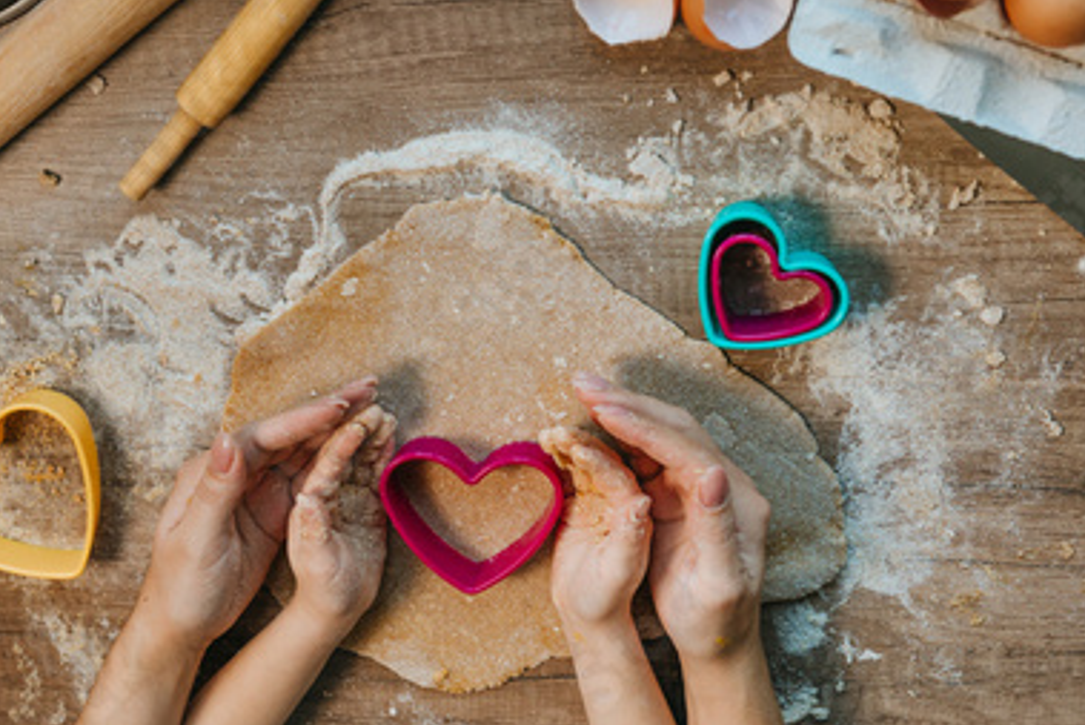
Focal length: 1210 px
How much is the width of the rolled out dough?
0.263 meters.
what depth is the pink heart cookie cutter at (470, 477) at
0.496 meters.
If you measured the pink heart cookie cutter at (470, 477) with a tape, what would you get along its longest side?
0.076 meters.
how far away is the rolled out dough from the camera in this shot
0.523 meters.
